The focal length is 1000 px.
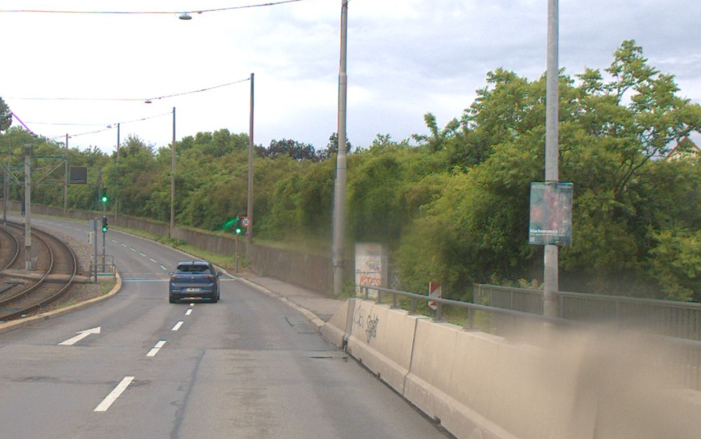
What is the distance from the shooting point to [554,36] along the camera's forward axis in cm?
1407

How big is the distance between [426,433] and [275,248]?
158ft

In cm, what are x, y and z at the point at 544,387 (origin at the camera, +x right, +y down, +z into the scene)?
(136, 113, 715)

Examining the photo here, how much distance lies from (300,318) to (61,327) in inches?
280

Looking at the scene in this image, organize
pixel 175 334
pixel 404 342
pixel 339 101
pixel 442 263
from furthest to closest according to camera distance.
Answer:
pixel 339 101 > pixel 442 263 > pixel 175 334 > pixel 404 342

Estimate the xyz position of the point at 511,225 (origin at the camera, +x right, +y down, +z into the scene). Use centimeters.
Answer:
(383, 14, 2432)

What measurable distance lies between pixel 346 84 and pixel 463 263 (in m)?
15.1

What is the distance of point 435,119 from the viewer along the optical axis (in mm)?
42669

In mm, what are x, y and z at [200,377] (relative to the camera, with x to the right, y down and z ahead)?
(-1972, 1987, 13074)

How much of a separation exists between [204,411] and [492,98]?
1445cm

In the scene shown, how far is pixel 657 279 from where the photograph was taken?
2433cm

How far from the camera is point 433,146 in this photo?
142 feet

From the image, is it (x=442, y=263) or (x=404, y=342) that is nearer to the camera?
(x=404, y=342)

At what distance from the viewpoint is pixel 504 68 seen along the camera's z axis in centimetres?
2425

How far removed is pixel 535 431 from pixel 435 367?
3.64m

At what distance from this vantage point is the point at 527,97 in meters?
23.0

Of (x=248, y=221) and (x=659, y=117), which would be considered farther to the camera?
(x=248, y=221)

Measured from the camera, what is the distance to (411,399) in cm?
1145

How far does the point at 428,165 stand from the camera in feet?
134

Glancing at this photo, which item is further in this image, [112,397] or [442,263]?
[442,263]

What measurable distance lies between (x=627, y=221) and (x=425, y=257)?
16.6 feet

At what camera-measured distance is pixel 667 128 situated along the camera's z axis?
885 inches

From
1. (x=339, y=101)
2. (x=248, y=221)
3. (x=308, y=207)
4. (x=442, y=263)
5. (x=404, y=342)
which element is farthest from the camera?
(x=248, y=221)
